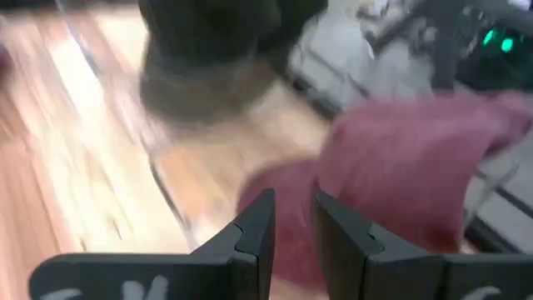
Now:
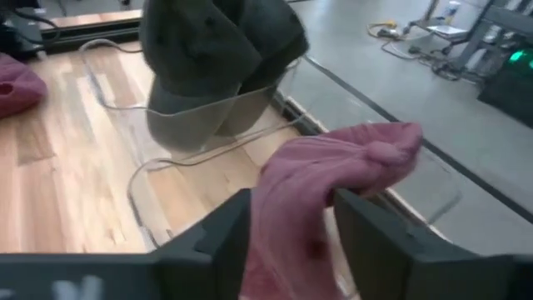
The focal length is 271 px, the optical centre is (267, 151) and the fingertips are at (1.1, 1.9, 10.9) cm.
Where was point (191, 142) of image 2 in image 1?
[197, 115]
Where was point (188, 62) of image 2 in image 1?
[199, 16]
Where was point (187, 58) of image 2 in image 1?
[195, 11]
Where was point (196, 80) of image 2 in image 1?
[205, 39]
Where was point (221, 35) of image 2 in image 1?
out of view
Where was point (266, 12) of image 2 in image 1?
out of view
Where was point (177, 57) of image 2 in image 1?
[186, 10]
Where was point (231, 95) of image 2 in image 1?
[248, 54]
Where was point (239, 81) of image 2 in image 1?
[256, 38]
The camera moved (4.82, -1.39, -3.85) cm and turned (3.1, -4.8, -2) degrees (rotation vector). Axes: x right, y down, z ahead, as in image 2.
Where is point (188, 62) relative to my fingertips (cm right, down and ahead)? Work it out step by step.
Same point in image 1: (199, 16)
Lens distortion: small
With the camera's turn undone = (199, 16) rotated by (-3.1, 4.8, 2) degrees = (228, 34)
Shift in x = 228 − 188 = 40 px
Pixels from centre = 228 − 267 = -39 px
Depth = (focal length × move right − pixels from centre × move ahead) ÷ shift = (271 × 4.82 − (-39) × (-3.85)) ÷ 40 = (1306.22 − 150.15) ÷ 40 = 1156.07 ÷ 40 = 28.9 cm
Right of the camera = (x − centre x) × depth ÷ focal length = (188 − 267) × 28.9 ÷ 271 = -8.4 cm
Down from the camera = (y − centre y) × depth ÷ focal length = (62 − 151) × 28.9 ÷ 271 = -9.5 cm
Offset = (right, down, depth) − fingertips = (-8.4, -9.5, 28.9) − (1.1, 1.9, 10.9) = (-9.5, -11.4, 18.0) cm
Is that point where the fingertips would close? no
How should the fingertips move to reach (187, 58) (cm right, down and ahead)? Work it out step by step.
Same point in image 1: (195, 11)
Lens distortion: small
With the camera's turn undone = (195, 11) rotated by (-3.1, 4.8, 2) degrees = (225, 29)
Shift in x = 225 − 187 = 38 px
Pixels from centre = 225 − 267 = -42 px
Depth = (focal length × move right − pixels from centre × move ahead) ÷ shift = (271 × 4.82 − (-42) × (-3.85)) ÷ 38 = (1306.22 − 161.7) ÷ 38 = 1144.52 ÷ 38 = 30.1 cm
Right of the camera = (x − centre x) × depth ÷ focal length = (187 − 267) × 30.1 ÷ 271 = -8.9 cm
Down from the camera = (y − centre y) × depth ÷ focal length = (58 − 151) × 30.1 ÷ 271 = -10.3 cm
Offset = (right, down, depth) − fingertips = (-8.9, -10.3, 30.1) − (1.1, 1.9, 10.9) = (-10.0, -12.2, 19.2) cm
Is that point where the fingertips would close? no
